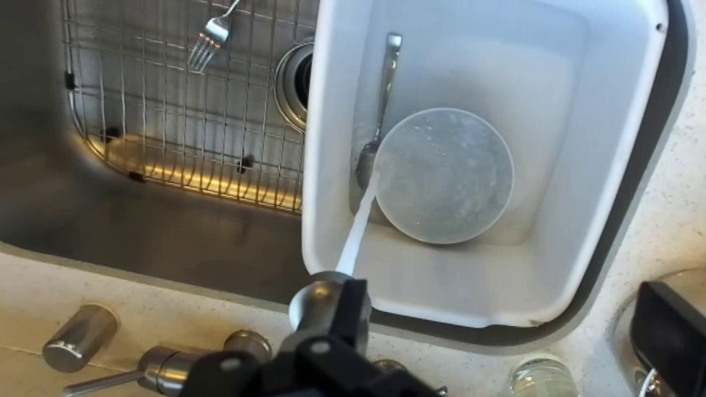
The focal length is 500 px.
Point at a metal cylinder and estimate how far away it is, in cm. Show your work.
Location: (85, 334)
Edges: (65, 323), (96, 353)
Size in the image = sqrt((96 - 65)^2 + (353 - 323)^2) = 43 px
Actual size: about 4.6 cm
Depth = focal length * actual size / size in the image = 500 * 4.6 / 43 = 53.5 cm
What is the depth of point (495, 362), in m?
0.551
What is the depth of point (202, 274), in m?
0.567
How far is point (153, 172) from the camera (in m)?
0.725
